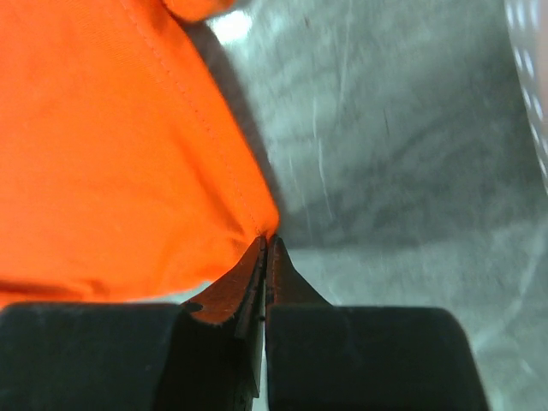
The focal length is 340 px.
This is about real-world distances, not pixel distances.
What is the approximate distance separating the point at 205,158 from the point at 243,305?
75mm

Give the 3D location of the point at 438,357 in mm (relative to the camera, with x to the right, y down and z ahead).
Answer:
(14, 14, 30)

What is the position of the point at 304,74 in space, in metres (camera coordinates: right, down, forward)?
(0.008, -0.045, 0.116)

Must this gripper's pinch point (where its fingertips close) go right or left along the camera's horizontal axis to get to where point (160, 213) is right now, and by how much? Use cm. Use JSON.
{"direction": "left", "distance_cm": 5.1}

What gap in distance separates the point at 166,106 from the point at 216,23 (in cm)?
3.6

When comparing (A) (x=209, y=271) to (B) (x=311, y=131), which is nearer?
(B) (x=311, y=131)

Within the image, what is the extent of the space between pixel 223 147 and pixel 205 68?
0.030 meters

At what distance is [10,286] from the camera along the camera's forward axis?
0.209 metres

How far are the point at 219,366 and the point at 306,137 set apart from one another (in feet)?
0.298

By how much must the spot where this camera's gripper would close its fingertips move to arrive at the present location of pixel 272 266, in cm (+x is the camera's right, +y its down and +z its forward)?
(0.3, 0.2, -4.2)

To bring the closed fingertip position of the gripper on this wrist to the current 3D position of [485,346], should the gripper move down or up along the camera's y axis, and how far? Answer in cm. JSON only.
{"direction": "down", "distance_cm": 5.1}

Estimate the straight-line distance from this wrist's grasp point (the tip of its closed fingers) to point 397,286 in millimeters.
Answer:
62

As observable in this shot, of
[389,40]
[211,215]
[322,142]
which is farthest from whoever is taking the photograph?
[211,215]

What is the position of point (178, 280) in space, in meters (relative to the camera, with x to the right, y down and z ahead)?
(-0.053, 0.040, 0.174)

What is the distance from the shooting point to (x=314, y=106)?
0.395 ft

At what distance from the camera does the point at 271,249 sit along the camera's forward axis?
12.9 centimetres

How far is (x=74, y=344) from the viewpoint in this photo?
0.031 metres

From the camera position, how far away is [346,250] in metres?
0.148

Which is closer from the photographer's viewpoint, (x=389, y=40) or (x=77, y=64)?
(x=389, y=40)

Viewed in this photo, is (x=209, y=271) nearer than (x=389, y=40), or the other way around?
(x=389, y=40)

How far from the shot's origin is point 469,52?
104mm

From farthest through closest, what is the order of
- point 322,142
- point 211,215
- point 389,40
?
point 211,215 > point 322,142 > point 389,40

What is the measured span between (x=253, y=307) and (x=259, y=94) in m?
0.078

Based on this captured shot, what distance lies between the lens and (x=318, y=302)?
79 mm

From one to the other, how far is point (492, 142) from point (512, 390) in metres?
0.140

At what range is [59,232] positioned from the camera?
178mm

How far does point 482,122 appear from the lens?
11.3 cm
